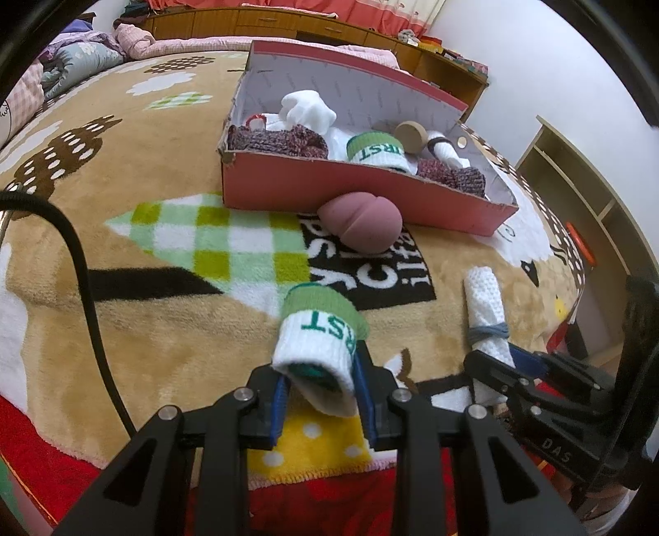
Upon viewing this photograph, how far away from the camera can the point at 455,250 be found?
7.71 inches

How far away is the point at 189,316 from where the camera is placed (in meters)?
0.120

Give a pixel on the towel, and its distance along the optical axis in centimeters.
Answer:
(486,305), 14.8 centimeters

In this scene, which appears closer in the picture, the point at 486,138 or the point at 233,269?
the point at 233,269

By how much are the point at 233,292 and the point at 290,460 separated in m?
0.093

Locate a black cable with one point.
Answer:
(82, 264)

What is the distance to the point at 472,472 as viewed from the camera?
44 millimetres

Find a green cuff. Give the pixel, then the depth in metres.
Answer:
(321, 334), 0.095 metres

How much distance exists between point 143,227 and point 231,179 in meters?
0.064

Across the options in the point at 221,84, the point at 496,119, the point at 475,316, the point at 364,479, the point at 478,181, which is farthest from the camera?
the point at 496,119

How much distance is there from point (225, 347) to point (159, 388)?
0.141 ft

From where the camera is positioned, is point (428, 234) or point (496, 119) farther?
point (496, 119)

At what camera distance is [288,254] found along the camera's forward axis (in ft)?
0.485

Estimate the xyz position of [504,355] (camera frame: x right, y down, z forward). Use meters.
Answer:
(0.127, 0.050, 0.132)

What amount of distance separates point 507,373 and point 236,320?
0.167 metres

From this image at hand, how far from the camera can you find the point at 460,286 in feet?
0.581

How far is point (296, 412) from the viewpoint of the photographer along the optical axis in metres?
0.115

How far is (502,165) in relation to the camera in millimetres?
455

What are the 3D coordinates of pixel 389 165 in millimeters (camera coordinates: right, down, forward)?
(52, -86, 166)

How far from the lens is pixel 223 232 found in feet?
0.468
